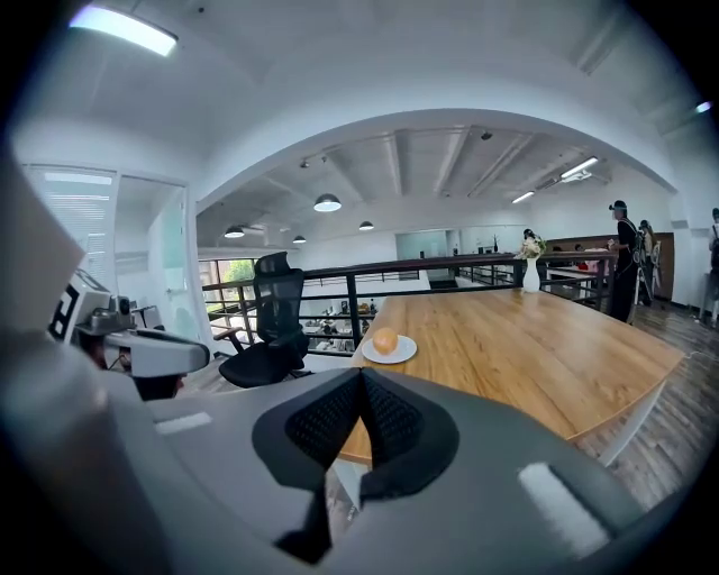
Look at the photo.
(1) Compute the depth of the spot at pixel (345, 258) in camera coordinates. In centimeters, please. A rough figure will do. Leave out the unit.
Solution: 666
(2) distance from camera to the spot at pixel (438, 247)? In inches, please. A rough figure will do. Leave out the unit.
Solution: 260
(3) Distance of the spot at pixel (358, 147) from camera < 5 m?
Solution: yes
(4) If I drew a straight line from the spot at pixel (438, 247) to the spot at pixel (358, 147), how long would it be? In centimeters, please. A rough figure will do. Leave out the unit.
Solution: 495
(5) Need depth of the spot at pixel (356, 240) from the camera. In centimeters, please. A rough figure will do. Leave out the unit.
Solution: 664
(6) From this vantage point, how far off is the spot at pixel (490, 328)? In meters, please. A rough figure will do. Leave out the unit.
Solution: 0.48
